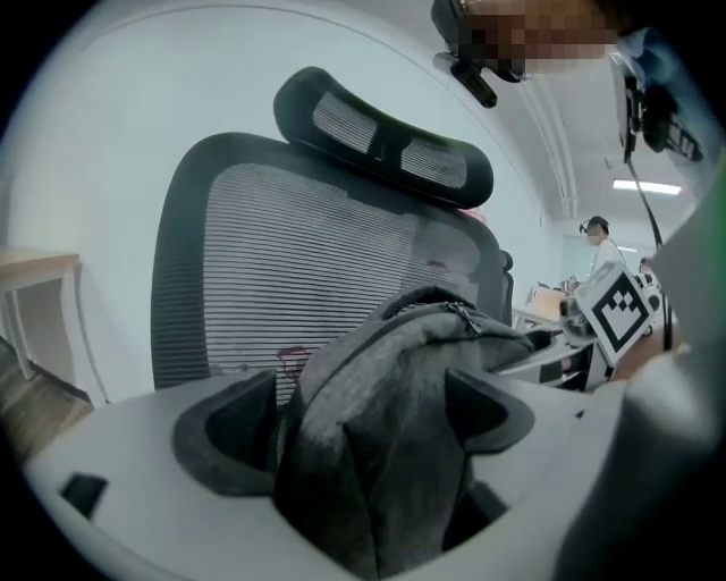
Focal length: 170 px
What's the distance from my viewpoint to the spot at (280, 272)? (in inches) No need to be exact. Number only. 7
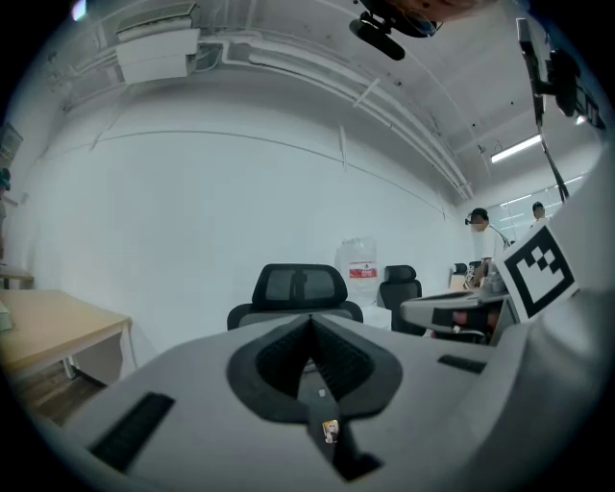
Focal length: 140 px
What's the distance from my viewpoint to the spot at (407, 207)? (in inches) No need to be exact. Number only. 65
